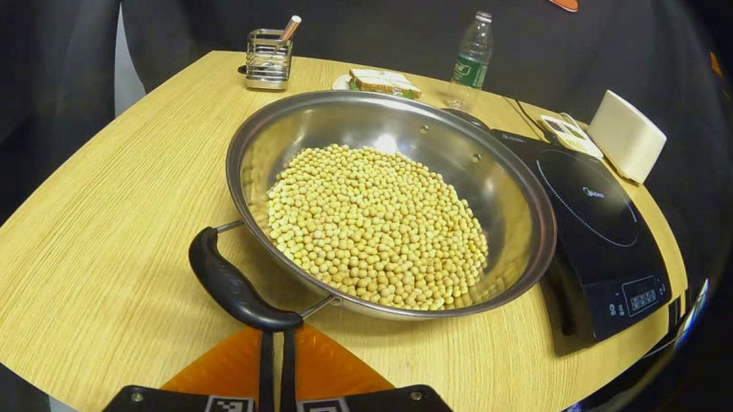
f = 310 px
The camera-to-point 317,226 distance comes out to 247 mm.
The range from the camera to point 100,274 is 161 mm.
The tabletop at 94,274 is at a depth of 158 mm.
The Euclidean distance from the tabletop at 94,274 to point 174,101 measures 336 mm.
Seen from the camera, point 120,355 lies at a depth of 127 mm.
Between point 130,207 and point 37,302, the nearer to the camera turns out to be point 37,302.
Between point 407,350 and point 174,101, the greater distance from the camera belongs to point 174,101.
